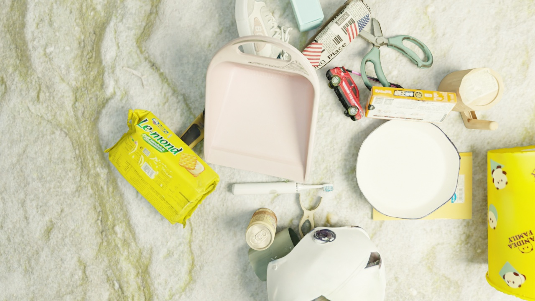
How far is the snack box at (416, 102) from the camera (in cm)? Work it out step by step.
Endpoints: (367, 101), (452, 108)
True span ≈ 16.5 cm
Span in the image = √((452 − 367)² + (108 − 101)²) = 85 px
Focal length ≈ 380 px
Distance = focal length × true span ÷ span in the image = 380 × 16.5 ÷ 85 = 73.8 cm
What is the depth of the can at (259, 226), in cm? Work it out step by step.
Endpoints: (261, 208), (261, 250)
True span ≈ 8.9 cm
Span in the image = 250 − 208 = 42 px
Distance = focal length × true span ÷ span in the image = 380 × 8.9 ÷ 42 = 80.5 cm
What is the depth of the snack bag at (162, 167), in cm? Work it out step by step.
Endpoints: (128, 112), (212, 192)
True span ≈ 24.6 cm
Span in the image = √((212 − 128)² + (192 − 112)²) = 116 px
Distance = focal length × true span ÷ span in the image = 380 × 24.6 ÷ 116 = 80.6 cm
